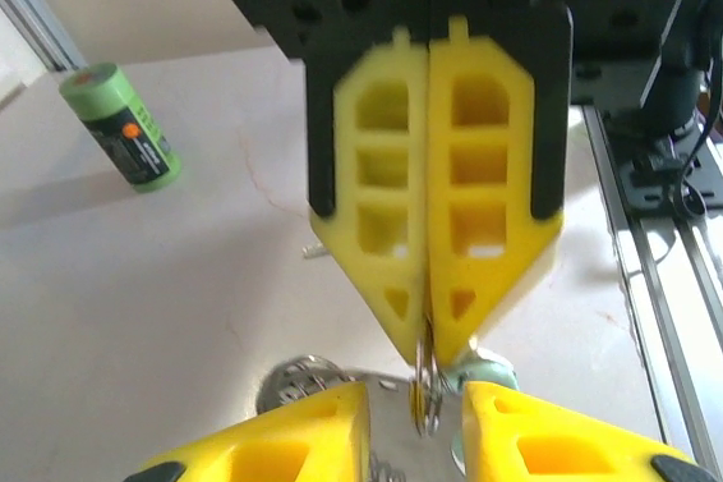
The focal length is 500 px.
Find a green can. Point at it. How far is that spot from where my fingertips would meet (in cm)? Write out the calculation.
Where the fingertips would meet: at (415, 408), depth ≈ 9.4 cm
Green can: at (101, 95), depth ≈ 39.7 cm
Forward = object depth - fingertip depth = 39.7 - 9.4 = 30.3 cm
Right of the fingertips ≈ -24.5 cm
Down from the fingertips ≈ -13.6 cm
Straight-line distance = sqrt(forward^2 + right^2 + down^2) = sqrt(30.3^2 + (-24.5)^2 + (-13.6)^2) = 41.3 cm
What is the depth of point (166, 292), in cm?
37.6
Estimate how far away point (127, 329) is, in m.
0.357
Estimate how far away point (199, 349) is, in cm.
33.4
